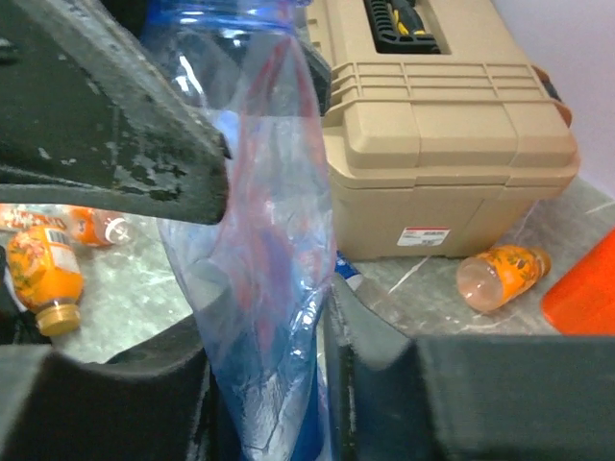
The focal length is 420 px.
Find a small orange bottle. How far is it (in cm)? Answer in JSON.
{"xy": [44, 269], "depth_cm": 44.3}
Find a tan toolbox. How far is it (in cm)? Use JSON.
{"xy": [452, 149], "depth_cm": 36.0}
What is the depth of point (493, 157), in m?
0.37
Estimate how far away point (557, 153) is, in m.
0.37
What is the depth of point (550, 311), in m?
0.49
